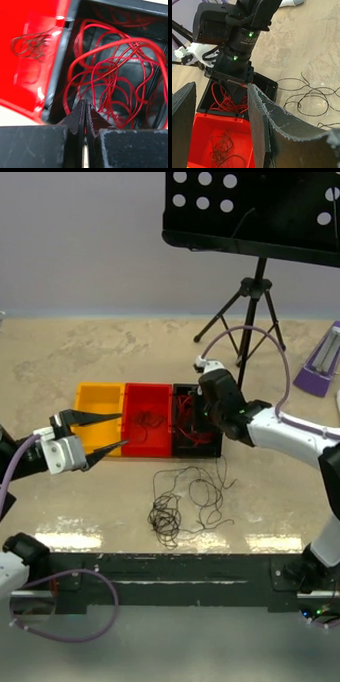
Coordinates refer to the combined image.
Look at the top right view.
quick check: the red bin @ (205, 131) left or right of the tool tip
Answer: left
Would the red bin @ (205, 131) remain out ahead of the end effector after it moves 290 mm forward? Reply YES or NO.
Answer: NO
